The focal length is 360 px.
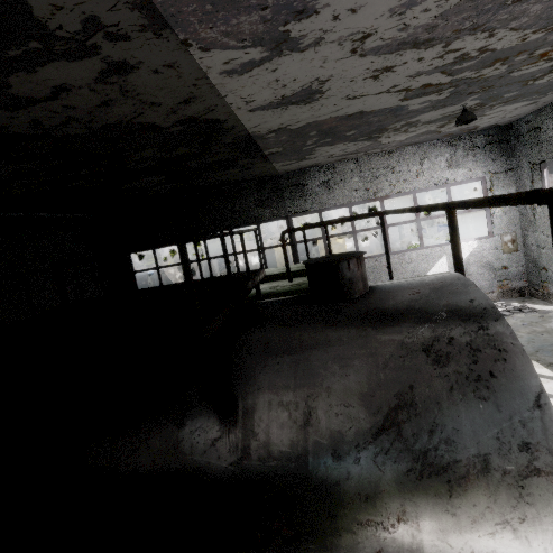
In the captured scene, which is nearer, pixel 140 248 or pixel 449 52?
pixel 140 248

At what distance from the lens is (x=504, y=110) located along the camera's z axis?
1166cm

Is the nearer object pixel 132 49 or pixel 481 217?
pixel 132 49

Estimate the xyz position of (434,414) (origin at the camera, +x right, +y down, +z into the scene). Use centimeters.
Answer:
(128, 112, 310)

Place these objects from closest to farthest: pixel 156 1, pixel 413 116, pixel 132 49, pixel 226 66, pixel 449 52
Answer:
pixel 156 1
pixel 132 49
pixel 226 66
pixel 449 52
pixel 413 116

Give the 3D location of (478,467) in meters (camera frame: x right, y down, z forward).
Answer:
(1.53, 1.46, 2.94)

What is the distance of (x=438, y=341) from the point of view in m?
3.43

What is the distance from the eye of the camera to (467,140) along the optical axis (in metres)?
14.8

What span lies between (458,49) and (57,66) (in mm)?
5892

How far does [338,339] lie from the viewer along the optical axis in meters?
3.66

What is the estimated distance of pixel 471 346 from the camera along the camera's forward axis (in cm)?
334

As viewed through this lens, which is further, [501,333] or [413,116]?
[413,116]

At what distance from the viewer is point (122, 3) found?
9.99 feet

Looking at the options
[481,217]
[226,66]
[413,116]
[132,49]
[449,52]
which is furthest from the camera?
[481,217]

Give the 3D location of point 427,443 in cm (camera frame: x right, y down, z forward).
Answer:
(120, 133, 304)

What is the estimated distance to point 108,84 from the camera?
4420 mm

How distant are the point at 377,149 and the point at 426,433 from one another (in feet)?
43.1

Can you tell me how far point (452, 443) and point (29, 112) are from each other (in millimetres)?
6279

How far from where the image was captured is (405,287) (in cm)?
423

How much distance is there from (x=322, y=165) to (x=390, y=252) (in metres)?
4.76

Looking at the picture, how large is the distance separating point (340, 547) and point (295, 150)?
10208 mm

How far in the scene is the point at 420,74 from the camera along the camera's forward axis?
21.8 ft

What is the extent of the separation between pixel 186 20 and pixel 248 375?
143 inches
